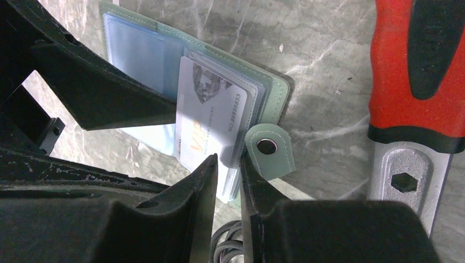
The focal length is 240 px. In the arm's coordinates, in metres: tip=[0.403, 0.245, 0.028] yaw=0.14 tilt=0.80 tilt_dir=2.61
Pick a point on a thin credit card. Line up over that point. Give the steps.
Thin credit card: pixel (212, 99)
Spot straight below the gripper: (235, 155)
Offset right in the picture ≈ -0.015 m
Offset up in the picture ≈ 0.034 m
Picture right, in the arm's axes = (cos(yaw), sin(yaw)) = (cos(0.14), sin(0.14)) = (0.990, 0.140)
Picture up, in the arm's axes = (-sin(yaw), cos(yaw)) = (-0.140, 0.990)
Move = offset right × picture right + offset up × picture up = -0.015 × (0.990, 0.140) + 0.034 × (-0.140, 0.990) = (-0.020, 0.032) m
Target = tip + move = (0.403, 0.245) + (-0.020, 0.032) = (0.383, 0.277) m
Length of the move = √((-0.020)² + 0.032²) = 0.038 m
Lined up before moving (within 0.02 m)? 0.038 ≥ 0.02, so no
